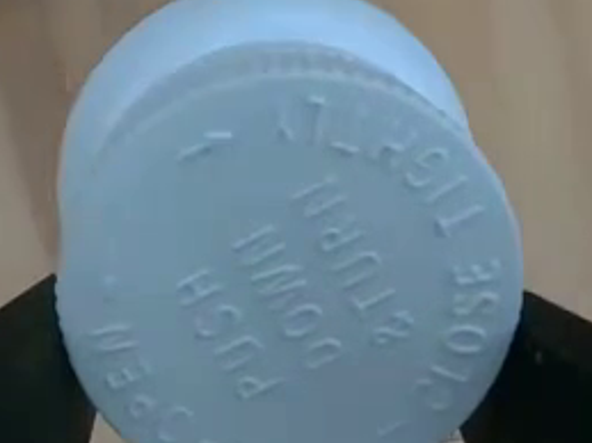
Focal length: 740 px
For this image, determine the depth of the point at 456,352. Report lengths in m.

0.09 meters

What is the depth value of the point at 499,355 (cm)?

9 centimeters

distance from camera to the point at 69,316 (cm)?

8 centimeters

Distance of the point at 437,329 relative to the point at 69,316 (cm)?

4 centimeters

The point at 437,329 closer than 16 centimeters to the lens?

Yes

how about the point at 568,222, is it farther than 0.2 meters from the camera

Yes

